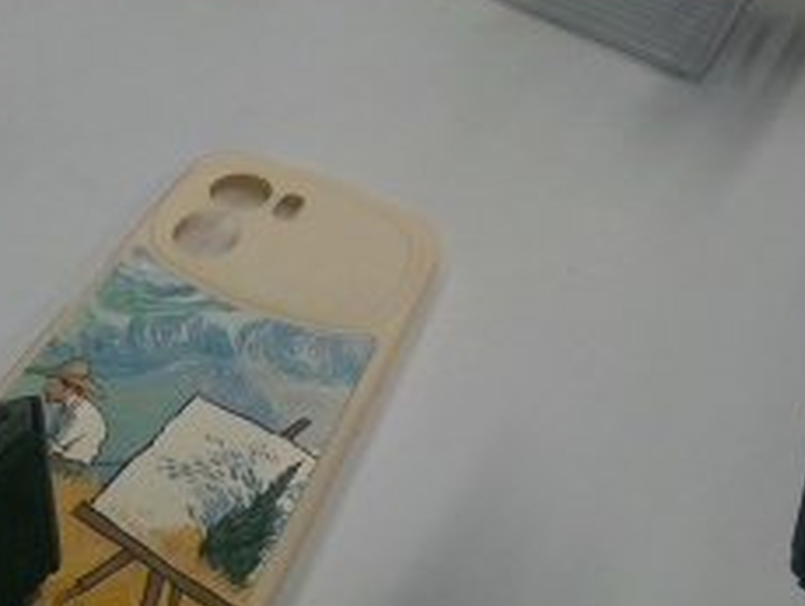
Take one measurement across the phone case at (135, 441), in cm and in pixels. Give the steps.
Physical size ≈ 8.4 cm
Edges: (9, 377), (305, 527)
Size in the image = √((305 - 9)² + (527 - 377)²) = 332 px
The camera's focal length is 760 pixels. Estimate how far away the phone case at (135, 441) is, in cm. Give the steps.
Distance from the camera = focal length · physical size / size in the image = 760 · 8.4 / 332 = 19.2 cm
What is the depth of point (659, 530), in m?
0.197
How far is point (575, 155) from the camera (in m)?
0.286
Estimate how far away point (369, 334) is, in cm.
21.3
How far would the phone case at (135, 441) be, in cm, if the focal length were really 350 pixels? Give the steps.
Distance from the camera = focal length · physical size / size in the image = 350 · 8.4 / 332 = 8.9 cm
